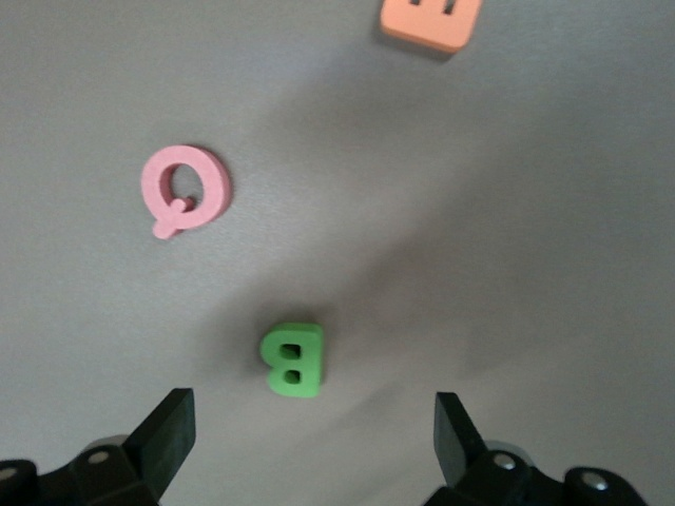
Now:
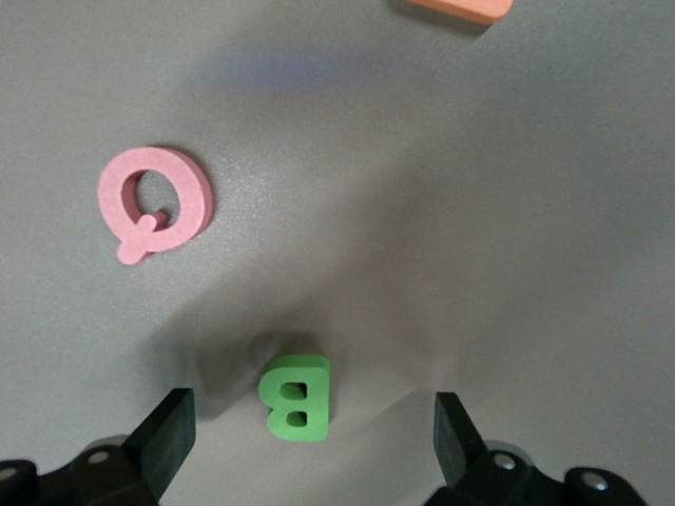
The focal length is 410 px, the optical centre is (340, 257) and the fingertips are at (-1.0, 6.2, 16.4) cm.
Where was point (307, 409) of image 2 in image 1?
[300, 369]
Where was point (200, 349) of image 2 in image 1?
[216, 314]
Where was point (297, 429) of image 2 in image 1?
[293, 386]
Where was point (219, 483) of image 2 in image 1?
[226, 433]
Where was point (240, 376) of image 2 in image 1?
[247, 338]
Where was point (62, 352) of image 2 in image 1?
[104, 312]
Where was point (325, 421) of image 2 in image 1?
[316, 379]
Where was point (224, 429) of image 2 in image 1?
[232, 385]
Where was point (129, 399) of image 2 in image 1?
[156, 355]
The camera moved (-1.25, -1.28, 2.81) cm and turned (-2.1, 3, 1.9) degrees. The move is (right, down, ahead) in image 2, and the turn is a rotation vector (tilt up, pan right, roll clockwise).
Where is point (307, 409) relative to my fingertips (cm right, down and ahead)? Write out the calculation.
Same point in image 1: (300, 369)
Lens distortion: small
Without the rotation = (300, 369) rotated by (2.1, -3, -1.9) degrees = (282, 355)
Shift in y = 355 - 409 = -54 px
Pixels from centre = 355 - 257 = 98 px
Depth = (focal length · move down - pixels from centre · move ahead) / shift = (410 · (-1.28) - 98 · 2.81) / (-54) = (-524.8 - 275.38) / (-54) = -800.18 / (-54) = 14.8 cm
Right of the camera = (x - centre x) · depth / focal length = (307 - 340) · 14.8 / 410 = -1.2 cm
Down from the camera = (y - centre y) · depth / focal length = (409 - 257) · 14.8 / 410 = 5.5 cm
From the fingertips = (right, down, depth) - fingertips = (-1.2, 5.5, 14.8) - (-1.0, 6.2, 16.4) = (-0.2, -0.7, -1.6) cm
Between the fingers? yes
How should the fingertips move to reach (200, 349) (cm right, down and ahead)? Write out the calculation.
Same point in image 1: (216, 314)
Lens distortion: small
Without the rotation = (216, 314) rotated by (2.1, -3, -1.9) degrees = (195, 304)
Shift in y = 304 - 349 = -45 px
Pixels from centre = 304 - 257 = 47 px
Depth = (focal length · move down - pixels from centre · move ahead) / shift = (410 · (-1.28) - 47 · 2.81) / (-45) = (-524.8 - 132.07) / (-45) = -656.87 / (-45) = 14.6 cm
Right of the camera = (x - centre x) · depth / focal length = (200 - 340) · 14.6 / 410 = -5.0 cm
Down from the camera = (y - centre y) · depth / focal length = (349 - 257) · 14.6 / 410 = 3.3 cm
From the fingertips = (right, down, depth) - fingertips = (-5.0, 3.3, 14.6) - (-1.0, 6.2, 16.4) = (-4.0, -2.9, -1.8) cm
Between the fingers? no
